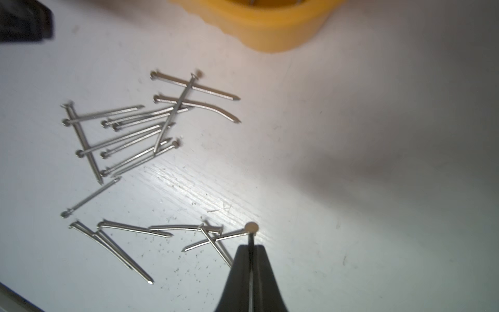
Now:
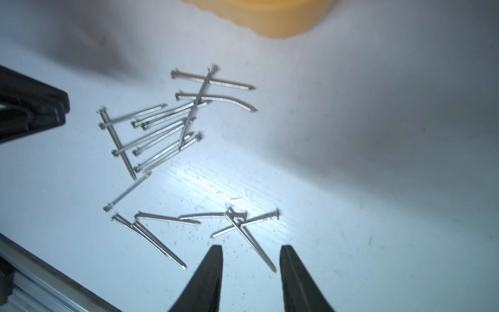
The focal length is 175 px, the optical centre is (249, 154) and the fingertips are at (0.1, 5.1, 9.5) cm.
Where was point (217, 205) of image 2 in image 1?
[191, 217]
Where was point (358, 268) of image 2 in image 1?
[331, 287]
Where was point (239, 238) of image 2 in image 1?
[213, 253]
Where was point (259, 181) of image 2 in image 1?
[238, 194]
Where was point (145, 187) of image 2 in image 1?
[113, 193]
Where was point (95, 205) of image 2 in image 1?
[53, 210]
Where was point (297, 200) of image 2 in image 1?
[276, 216]
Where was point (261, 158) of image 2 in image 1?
[241, 170]
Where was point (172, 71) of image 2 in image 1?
[152, 72]
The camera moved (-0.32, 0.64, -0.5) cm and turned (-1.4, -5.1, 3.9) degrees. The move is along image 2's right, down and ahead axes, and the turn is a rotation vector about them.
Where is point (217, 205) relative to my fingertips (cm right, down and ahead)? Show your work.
Match in image 1: (191, 217)
Lens distortion: small
With the camera's turn undone = (191, 217) rotated by (1.4, 5.1, -3.9) degrees = (212, 214)
Shift in y = 214 - 205 = 9 px, too small to triangulate
Estimated depth ≈ 17.2 cm
Right of the camera ≈ -3.2 cm
Down from the camera ≈ 4.7 cm
Offset = (right, down, depth) - fingertips = (-3.2, 4.7, 17.2) - (0.1, 5.1, 9.5) = (-3.3, -0.4, 7.7) cm
If I closed now, would that point be between the fingertips? no
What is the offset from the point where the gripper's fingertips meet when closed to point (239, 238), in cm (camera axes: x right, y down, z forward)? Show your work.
Match in image 1: (213, 253)
Lens distortion: small, but non-square pixels can throw off triangulation
Estimated depth ≈ 17.4 cm
Right of the camera ≈ -1.1 cm
Down from the camera ≈ 7.8 cm
Offset = (right, down, depth) - fingertips = (-1.1, 7.8, 17.4) - (0.1, 5.1, 9.5) = (-1.2, 2.7, 7.9) cm
If I closed now, would that point be between the fingertips? no
